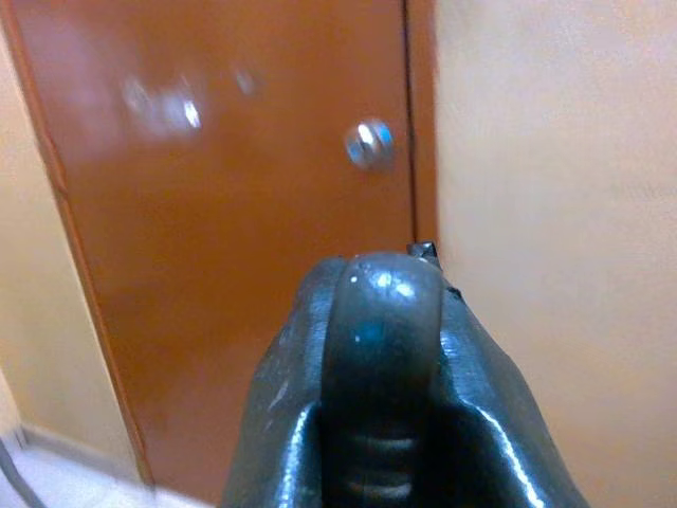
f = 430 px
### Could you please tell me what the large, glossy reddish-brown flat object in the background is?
It is a door.

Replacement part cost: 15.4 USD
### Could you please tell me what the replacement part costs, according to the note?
The replacement part costs 15.4 USD.

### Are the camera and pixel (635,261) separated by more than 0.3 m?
Yes.

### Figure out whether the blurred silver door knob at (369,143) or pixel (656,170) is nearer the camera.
It's pixel (656,170).

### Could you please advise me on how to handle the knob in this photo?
Grip it firmly around its sides, turn it gently until the latch releases, and then push or pull without forcing it.

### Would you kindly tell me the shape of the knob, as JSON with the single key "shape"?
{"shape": "round"}

